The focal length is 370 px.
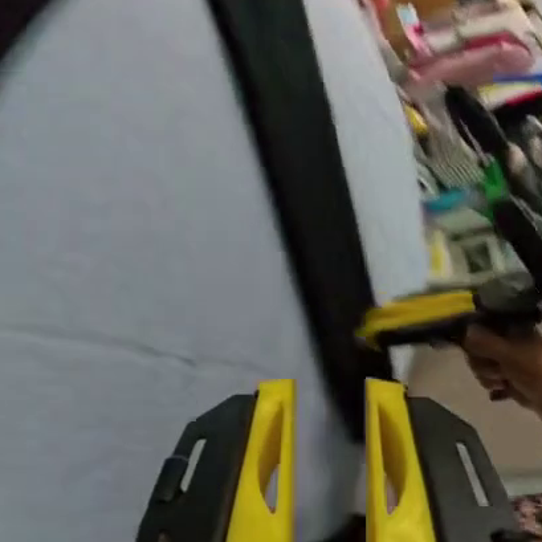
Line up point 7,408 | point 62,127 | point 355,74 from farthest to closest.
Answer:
point 355,74 > point 62,127 > point 7,408

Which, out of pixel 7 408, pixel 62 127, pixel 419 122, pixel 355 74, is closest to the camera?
pixel 7 408

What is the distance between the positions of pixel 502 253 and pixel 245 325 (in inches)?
86.92

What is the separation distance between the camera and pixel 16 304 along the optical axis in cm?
19.8

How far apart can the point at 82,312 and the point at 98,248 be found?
4.6 cm

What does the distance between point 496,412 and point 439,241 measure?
1.181 m

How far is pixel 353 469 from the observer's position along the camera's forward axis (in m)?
0.384

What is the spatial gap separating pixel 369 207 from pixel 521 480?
2325 millimetres

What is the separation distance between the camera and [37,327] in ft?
0.668

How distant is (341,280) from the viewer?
1.441ft

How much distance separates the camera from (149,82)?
1.051 ft

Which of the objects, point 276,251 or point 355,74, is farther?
point 355,74

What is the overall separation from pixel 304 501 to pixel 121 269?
0.267 m

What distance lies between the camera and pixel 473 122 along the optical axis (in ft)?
5.484

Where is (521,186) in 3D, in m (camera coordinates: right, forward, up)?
(1.359, 1.841, 0.571)

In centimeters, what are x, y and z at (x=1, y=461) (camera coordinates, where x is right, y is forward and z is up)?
(-15.4, 16.1, -9.0)

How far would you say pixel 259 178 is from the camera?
400 millimetres

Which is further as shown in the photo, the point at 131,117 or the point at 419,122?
the point at 419,122

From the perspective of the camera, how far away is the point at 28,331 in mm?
199

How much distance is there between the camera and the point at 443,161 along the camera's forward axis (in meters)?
1.788

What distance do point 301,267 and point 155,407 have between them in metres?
0.220

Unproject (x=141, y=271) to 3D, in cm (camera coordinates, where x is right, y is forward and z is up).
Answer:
(-9.3, 26.8, 0.3)
